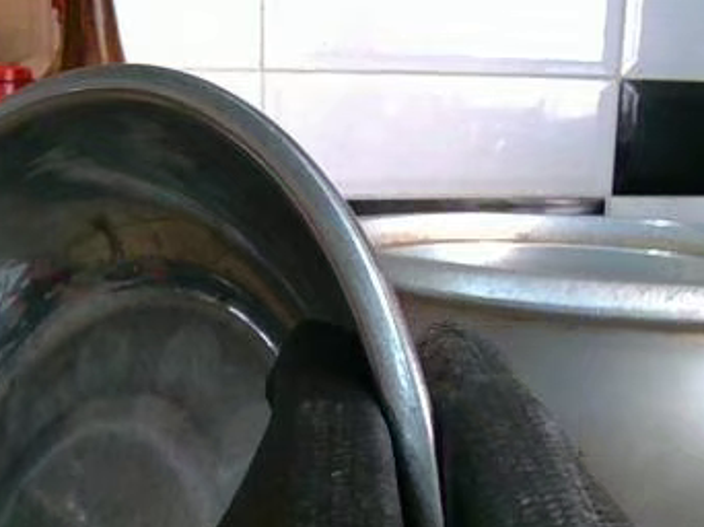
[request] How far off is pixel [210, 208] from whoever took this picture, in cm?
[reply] Looks like 14.1 cm.
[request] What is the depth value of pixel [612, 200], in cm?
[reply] 69.9 cm, roughly.
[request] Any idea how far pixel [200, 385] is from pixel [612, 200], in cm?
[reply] Around 60.4 cm.
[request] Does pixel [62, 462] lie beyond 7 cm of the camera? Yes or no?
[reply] yes
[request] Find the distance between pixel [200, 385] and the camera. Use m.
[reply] Roughly 0.149 m from the viewpoint.
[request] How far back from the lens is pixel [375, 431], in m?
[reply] Depth: 0.069 m.
